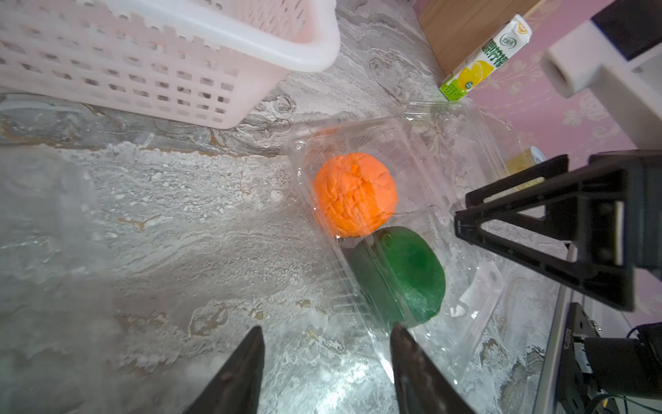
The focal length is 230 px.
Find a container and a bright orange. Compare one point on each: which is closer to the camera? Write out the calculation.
Container: pixel (387, 138), depth ≈ 31.0 cm
Bright orange: pixel (355, 184), depth ≈ 16.6 cm
Comparison: 16.6 < 31.0
Closer: bright orange
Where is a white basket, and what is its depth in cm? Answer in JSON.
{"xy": [187, 61], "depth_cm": 11.8}
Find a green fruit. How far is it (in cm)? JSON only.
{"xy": [396, 265], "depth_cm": 16.0}
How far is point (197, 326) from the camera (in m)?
0.136
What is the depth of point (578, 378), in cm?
30.7
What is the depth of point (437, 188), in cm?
32.7
